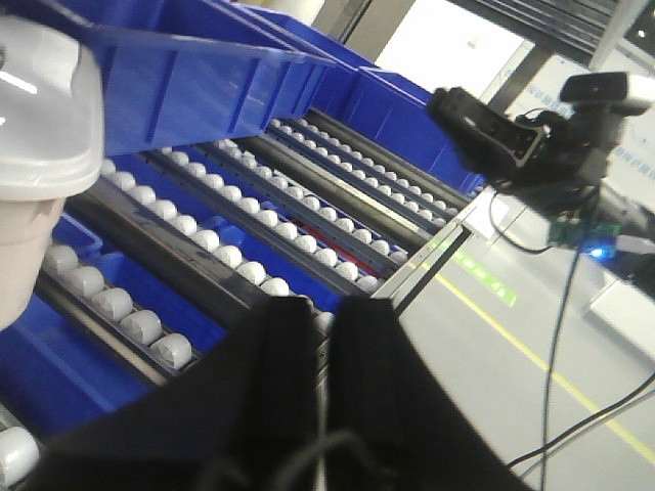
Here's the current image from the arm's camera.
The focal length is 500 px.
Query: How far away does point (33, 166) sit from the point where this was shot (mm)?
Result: Close to 282 mm.
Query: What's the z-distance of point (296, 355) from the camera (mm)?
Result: Approximately 96 mm.
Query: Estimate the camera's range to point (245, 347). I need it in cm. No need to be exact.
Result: The camera is 10 cm from point (245, 347).
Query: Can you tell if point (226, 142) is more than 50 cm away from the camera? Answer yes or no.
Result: yes
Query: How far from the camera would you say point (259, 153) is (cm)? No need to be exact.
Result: Around 103 cm.
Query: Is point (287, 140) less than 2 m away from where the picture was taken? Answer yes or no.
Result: yes
